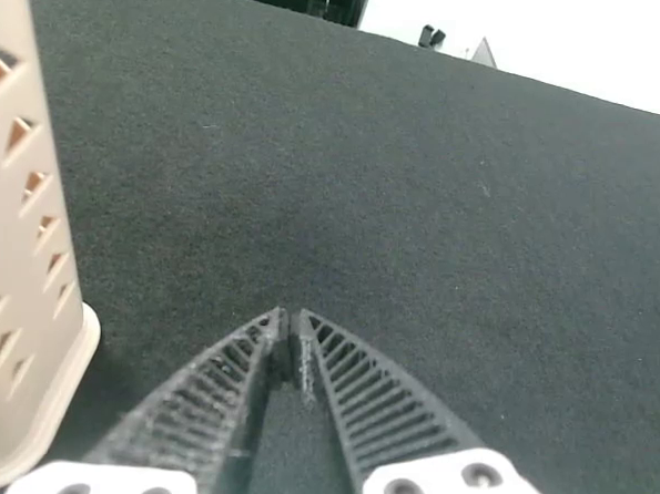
**Question:** Give me the depth of the spot at (x=398, y=29). I need it in cm. Return JSON.
**Answer:** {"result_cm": 187.2}

**Question:** Please tell me the depth of the spot at (x=135, y=100) as seen from the camera. I need it in cm. Return JSON.
**Answer:** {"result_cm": 30.4}

**Question:** depth from camera for the spot at (x=165, y=147)
I need it in cm. Return JSON.
**Answer:** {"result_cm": 28.7}

**Question:** Say the depth of the spot at (x=383, y=150). I need it in cm. Return JSON.
**Answer:** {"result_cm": 33.7}

**Question:** What's the distance from my viewpoint to the spot at (x=489, y=377) in cm? Return JSON.
**Answer:** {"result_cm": 24.4}

**Question:** Distance from the spot at (x=398, y=29) to the spot at (x=489, y=377) in cm? Return JSON.
**Answer:** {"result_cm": 185.8}

